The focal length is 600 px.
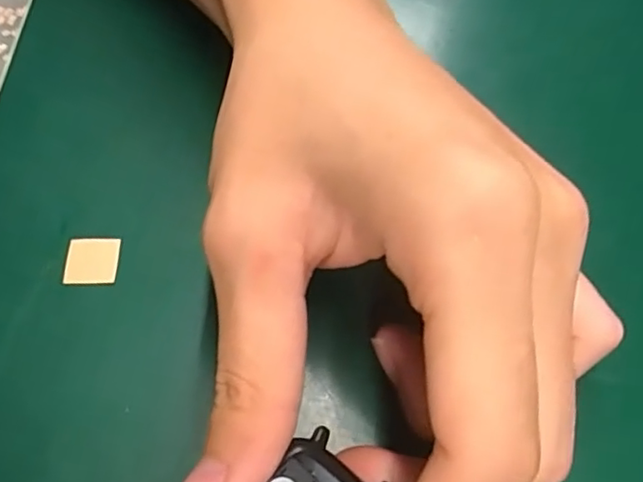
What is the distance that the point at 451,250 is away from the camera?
0.11 metres

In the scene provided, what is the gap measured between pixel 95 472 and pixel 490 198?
0.12 metres

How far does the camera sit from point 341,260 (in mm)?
138

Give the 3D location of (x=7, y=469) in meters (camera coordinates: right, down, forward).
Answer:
(-0.082, 0.060, 0.150)

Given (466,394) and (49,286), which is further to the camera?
(49,286)

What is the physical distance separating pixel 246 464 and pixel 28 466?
0.234 feet

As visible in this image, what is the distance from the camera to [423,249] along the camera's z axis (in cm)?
11.3

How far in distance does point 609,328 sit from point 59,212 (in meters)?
0.16

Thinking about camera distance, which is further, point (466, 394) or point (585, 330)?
point (585, 330)

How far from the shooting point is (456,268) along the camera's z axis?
0.361 ft

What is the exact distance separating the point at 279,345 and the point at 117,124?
11.3 cm

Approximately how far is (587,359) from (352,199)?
8.1 cm

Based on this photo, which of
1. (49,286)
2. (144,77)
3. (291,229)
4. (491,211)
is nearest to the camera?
(491,211)

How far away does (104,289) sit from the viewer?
0.571ft

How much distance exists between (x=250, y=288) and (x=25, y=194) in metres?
0.11

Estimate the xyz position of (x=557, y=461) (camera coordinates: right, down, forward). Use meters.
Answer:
(0.048, 0.046, 0.125)

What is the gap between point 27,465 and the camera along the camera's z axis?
0.15m

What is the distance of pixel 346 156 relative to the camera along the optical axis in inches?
5.03

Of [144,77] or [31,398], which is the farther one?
[144,77]

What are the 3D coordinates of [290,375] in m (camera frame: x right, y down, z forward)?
(-0.007, 0.029, 0.125)

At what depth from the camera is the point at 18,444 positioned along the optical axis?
15.3 cm

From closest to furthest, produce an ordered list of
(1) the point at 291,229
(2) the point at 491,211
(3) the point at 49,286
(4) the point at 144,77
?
(2) the point at 491,211
(1) the point at 291,229
(3) the point at 49,286
(4) the point at 144,77

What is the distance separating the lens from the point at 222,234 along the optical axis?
0.13 meters
